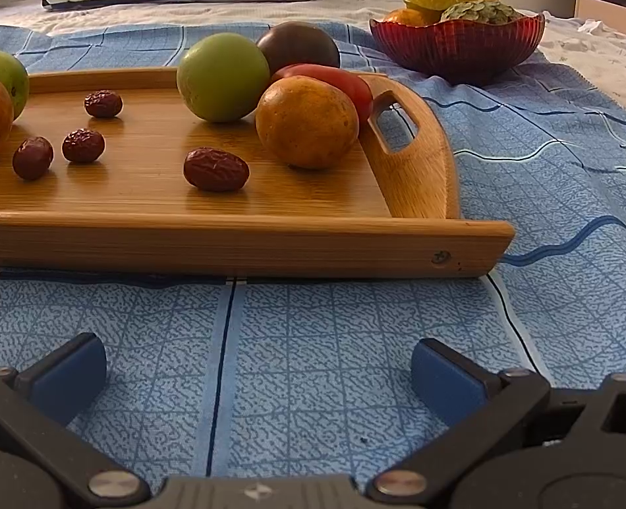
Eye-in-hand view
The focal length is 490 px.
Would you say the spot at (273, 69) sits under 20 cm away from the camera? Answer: Nope.
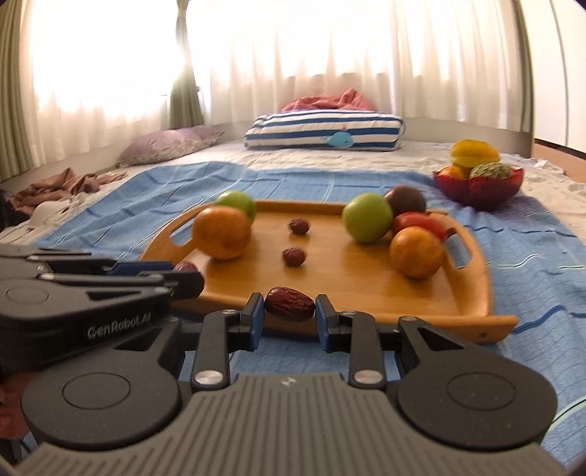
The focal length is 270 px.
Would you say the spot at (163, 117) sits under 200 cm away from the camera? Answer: Yep.
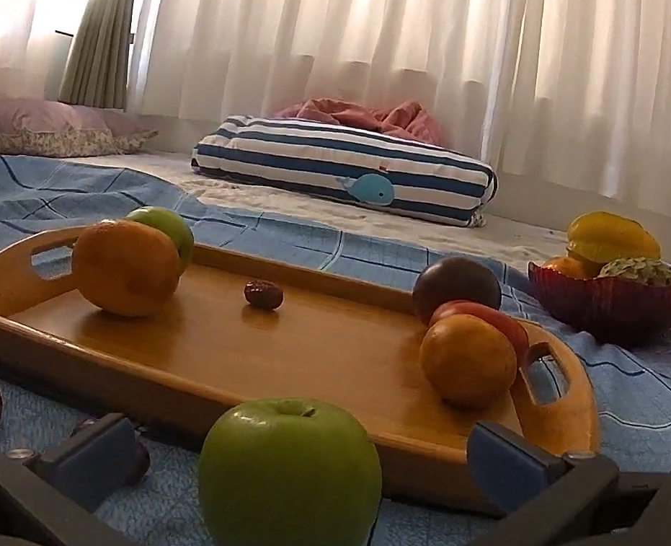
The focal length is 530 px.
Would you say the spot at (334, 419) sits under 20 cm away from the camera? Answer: Yep.
